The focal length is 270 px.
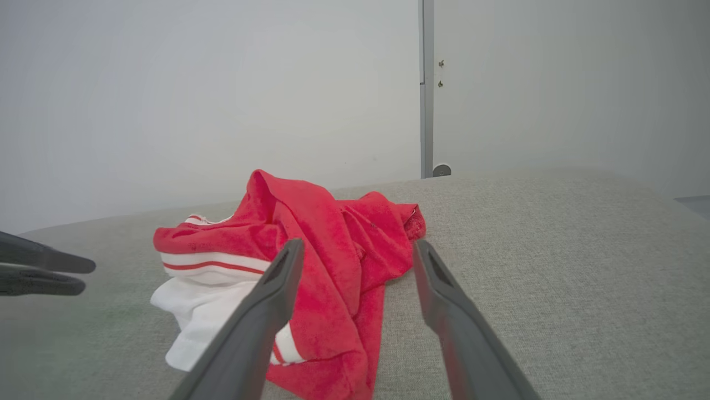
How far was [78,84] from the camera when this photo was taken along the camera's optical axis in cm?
48.7

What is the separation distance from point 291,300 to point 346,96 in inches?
19.32

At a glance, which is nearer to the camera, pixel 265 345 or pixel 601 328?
pixel 265 345

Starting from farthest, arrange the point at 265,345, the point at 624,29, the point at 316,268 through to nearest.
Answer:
1. the point at 624,29
2. the point at 316,268
3. the point at 265,345

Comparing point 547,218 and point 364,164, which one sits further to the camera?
point 364,164

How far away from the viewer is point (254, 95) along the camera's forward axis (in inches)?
20.35

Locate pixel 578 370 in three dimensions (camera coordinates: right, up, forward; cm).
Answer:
(13.0, -9.8, 15.1)

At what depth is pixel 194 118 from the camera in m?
0.533

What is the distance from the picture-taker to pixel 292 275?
9.3 centimetres

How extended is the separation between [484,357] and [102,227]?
1.775 feet

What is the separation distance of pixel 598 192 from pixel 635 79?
44.9 centimetres

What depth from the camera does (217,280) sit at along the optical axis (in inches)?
7.66

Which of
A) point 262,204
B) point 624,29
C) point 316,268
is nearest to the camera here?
point 316,268

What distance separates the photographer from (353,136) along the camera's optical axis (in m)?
0.563

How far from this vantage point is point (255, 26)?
0.459 m

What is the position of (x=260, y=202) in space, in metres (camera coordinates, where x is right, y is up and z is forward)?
(-0.076, -0.003, 0.224)

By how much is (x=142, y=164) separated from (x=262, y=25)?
384 mm

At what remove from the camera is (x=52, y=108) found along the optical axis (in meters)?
0.506

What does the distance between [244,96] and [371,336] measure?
0.492 metres

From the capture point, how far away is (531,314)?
0.605 feet

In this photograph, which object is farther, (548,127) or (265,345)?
(548,127)

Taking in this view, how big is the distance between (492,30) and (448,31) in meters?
0.082

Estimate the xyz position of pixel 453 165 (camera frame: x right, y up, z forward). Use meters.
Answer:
(0.233, 0.079, 0.637)
